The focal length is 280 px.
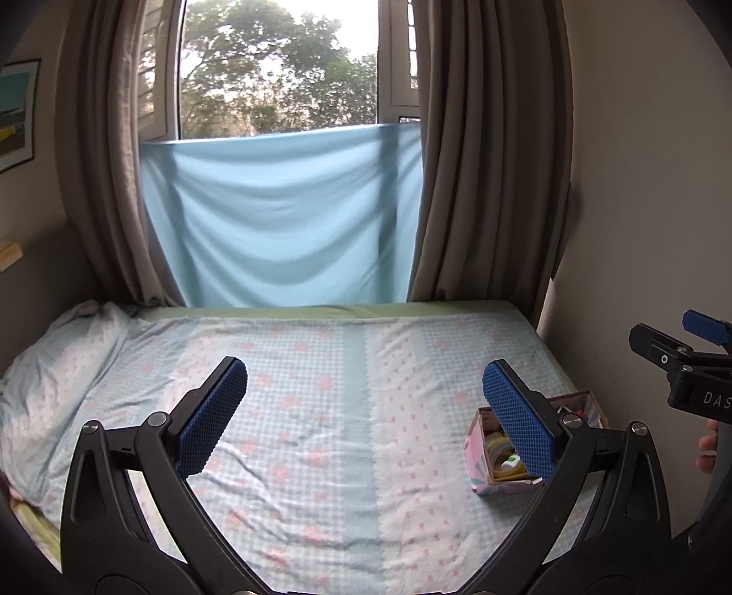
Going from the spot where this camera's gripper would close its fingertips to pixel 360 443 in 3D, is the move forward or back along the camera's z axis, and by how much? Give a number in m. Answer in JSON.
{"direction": "forward", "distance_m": 0.426}

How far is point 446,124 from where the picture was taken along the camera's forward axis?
0.749 m

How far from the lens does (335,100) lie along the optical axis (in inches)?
35.41

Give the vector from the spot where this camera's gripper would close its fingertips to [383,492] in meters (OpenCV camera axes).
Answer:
(0.032, 0.395, 0.318)

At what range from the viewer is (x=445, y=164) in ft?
2.646

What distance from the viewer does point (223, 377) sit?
0.091m

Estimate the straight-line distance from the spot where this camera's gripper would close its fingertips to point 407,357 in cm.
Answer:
69.5

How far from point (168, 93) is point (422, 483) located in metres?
1.564

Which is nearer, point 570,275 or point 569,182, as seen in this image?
point 569,182

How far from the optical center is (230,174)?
972 millimetres

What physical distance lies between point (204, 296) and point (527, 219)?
1.463m

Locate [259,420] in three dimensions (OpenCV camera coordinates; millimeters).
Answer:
(-266, 346, 592)

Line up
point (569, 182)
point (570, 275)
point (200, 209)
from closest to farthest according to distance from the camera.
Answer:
point (569, 182)
point (570, 275)
point (200, 209)

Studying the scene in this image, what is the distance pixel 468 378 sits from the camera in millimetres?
702

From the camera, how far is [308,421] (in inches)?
23.84

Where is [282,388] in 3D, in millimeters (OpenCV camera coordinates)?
(-227, 290, 689)

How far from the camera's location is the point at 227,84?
2.701 ft

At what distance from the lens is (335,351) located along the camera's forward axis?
0.812 metres

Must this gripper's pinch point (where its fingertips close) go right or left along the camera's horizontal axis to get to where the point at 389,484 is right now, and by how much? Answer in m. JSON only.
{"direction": "right", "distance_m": 0.044}

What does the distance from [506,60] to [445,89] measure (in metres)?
0.263

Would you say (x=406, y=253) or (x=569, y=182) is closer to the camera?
(x=569, y=182)

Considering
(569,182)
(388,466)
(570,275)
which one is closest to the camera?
(388,466)

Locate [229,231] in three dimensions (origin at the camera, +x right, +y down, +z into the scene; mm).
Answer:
(-586, -202, 1084)

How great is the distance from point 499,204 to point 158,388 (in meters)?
1.273

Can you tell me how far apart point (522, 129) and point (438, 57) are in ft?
1.236

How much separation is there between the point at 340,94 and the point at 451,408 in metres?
1.090

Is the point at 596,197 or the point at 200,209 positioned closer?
the point at 596,197
